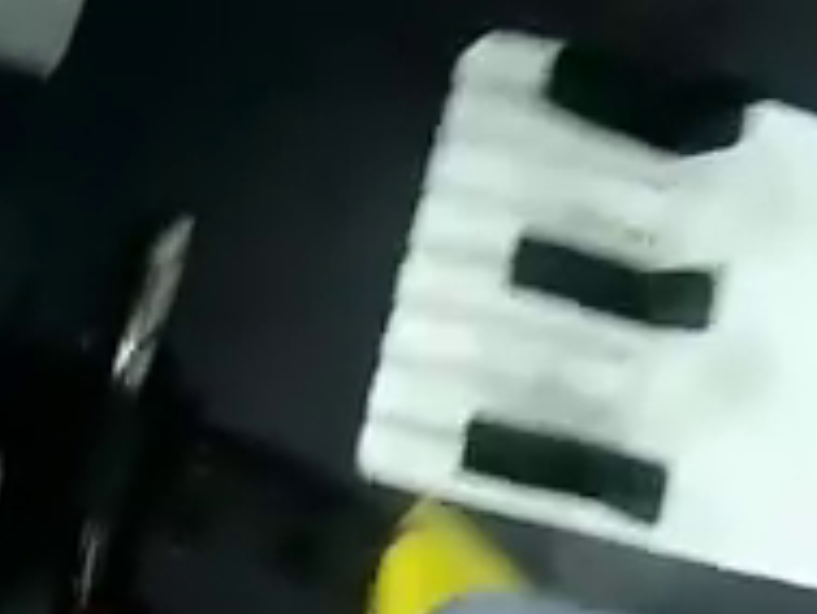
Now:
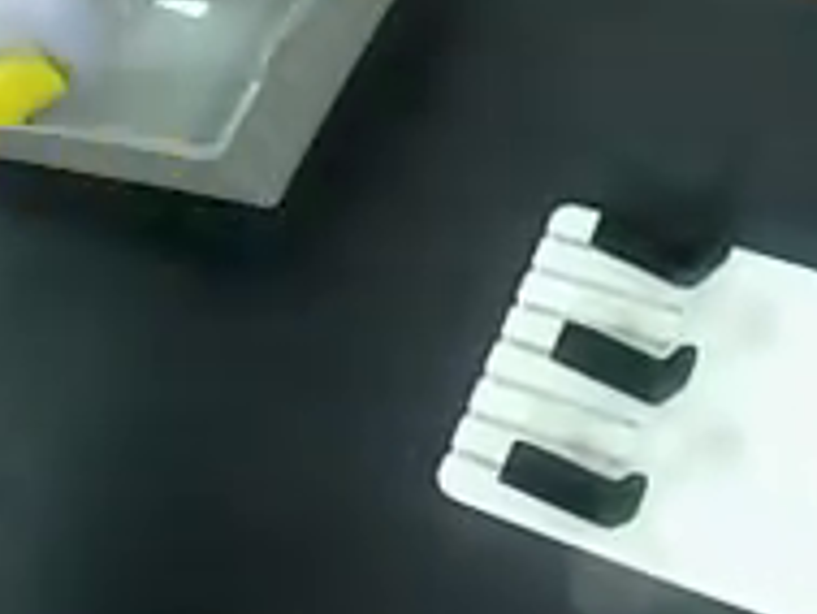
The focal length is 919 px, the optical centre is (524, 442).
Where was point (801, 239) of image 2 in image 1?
[814, 79]
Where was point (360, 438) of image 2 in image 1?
[242, 398]
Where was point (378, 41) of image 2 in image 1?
out of view
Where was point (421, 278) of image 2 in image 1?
[286, 155]
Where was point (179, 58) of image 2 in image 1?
out of view
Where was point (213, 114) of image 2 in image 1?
out of view
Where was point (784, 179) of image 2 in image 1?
out of view
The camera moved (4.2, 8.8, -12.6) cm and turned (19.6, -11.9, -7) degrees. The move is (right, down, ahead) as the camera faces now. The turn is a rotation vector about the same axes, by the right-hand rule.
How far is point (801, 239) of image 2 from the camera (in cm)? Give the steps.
Match in image 1: (814, 79)
Lens distortion: too large to triangulate
Depth by eye ≈ 42.3 cm
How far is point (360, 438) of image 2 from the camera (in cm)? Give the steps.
Match in image 1: (242, 398)
Lens distortion: too large to triangulate
Depth by eye ≈ 44.6 cm
